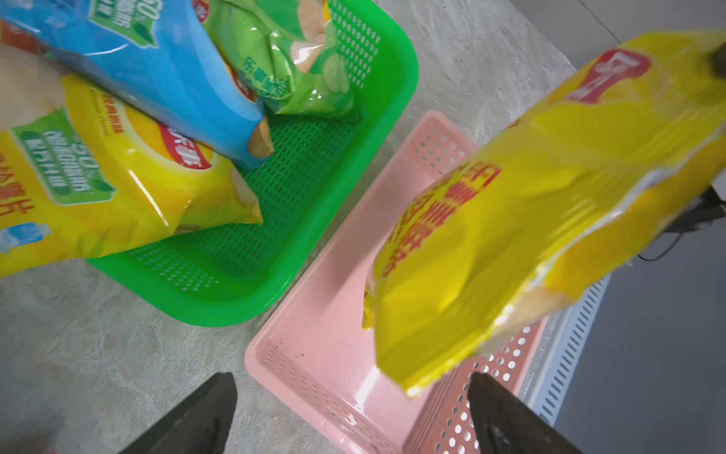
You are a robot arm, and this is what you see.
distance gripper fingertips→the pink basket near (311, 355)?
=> 0.225m
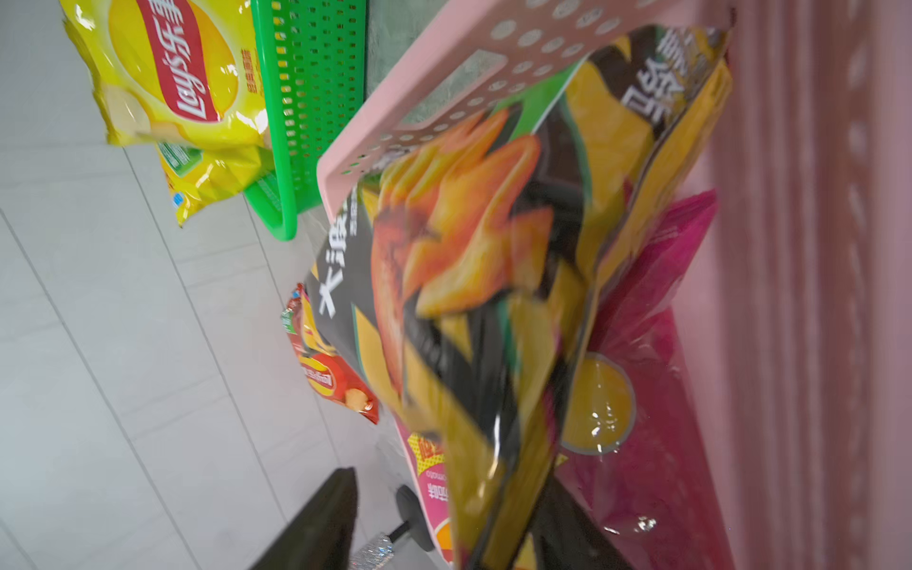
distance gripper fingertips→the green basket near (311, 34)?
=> 0.276m
